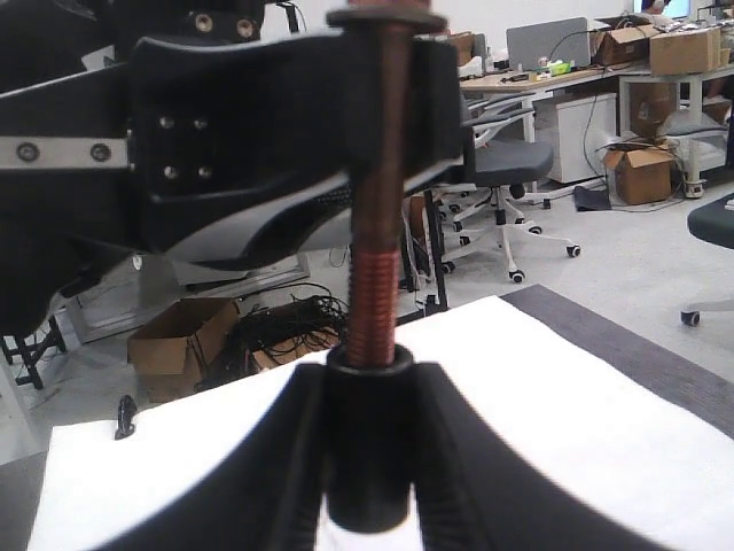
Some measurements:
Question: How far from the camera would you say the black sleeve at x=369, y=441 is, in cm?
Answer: 10.4 centimetres

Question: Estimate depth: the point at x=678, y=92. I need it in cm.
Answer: 335.3 centimetres

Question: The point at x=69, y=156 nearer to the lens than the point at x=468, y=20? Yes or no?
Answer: yes

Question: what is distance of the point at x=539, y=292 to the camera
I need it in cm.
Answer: 81.4 centimetres

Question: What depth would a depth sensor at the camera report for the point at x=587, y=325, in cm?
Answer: 70.5 centimetres

